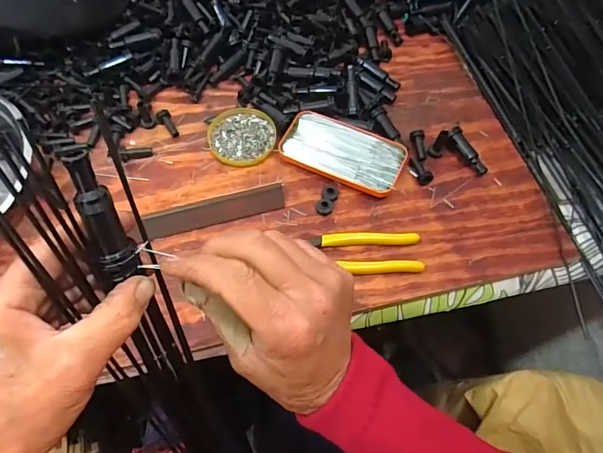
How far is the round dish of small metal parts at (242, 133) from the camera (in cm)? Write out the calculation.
Endpoints: (206, 136), (277, 136)
Real size ≈ 8.9 cm
Apparent size = 277 - 206 = 71 px
Focal length ≈ 440 px
Distance = focal length · real size / apparent size = 440 · 8.9 / 71 = 55.2 cm
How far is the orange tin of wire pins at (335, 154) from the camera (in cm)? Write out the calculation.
Endpoints: (285, 132), (400, 175)
Real size ≈ 14.8 cm
Apparent size = √((400 - 285)² + (175 - 132)²) = 123 px
Distance = focal length · real size / apparent size = 440 · 14.8 / 123 = 52.9 cm
